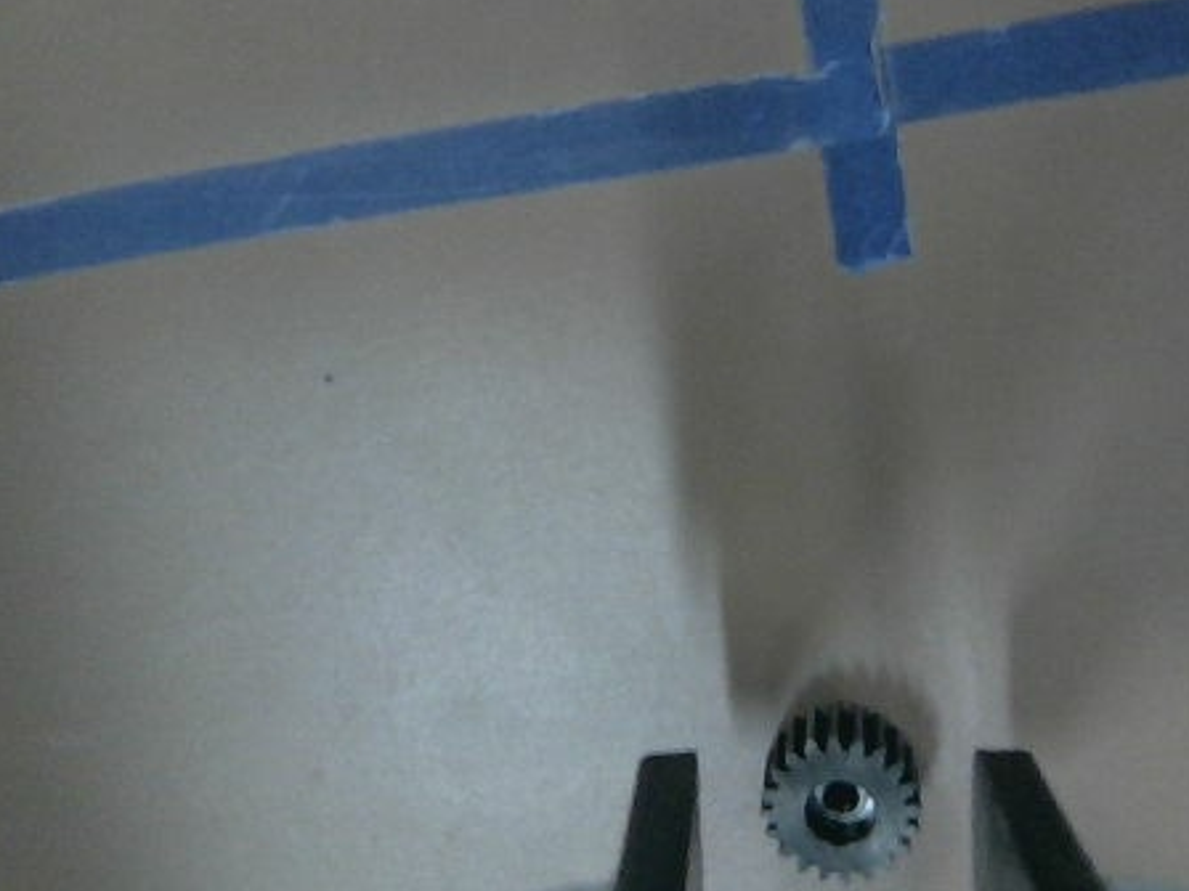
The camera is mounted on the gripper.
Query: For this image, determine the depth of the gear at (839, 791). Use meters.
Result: Approx. 0.170 m
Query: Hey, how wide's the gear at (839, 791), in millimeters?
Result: Approx. 21 mm
